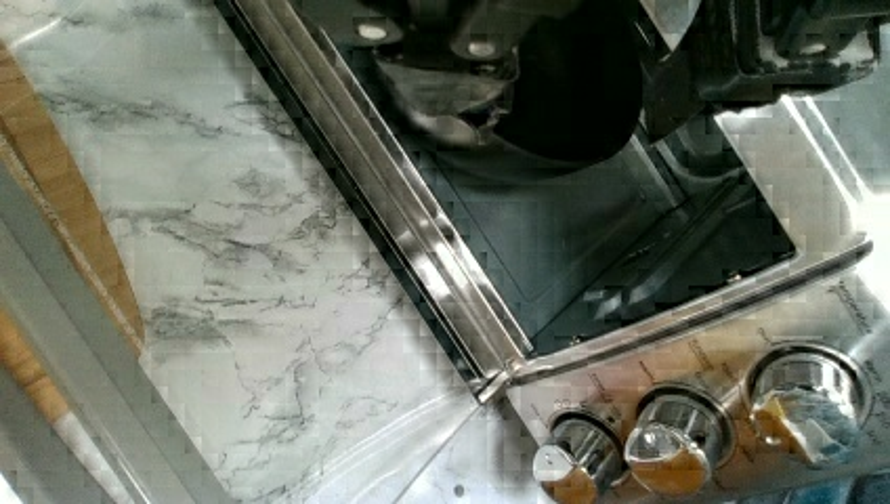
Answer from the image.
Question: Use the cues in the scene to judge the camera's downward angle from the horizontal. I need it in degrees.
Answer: 54

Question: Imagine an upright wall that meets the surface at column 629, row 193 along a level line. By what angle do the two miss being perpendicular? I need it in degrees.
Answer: 3

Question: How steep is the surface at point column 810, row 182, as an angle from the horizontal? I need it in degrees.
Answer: 72

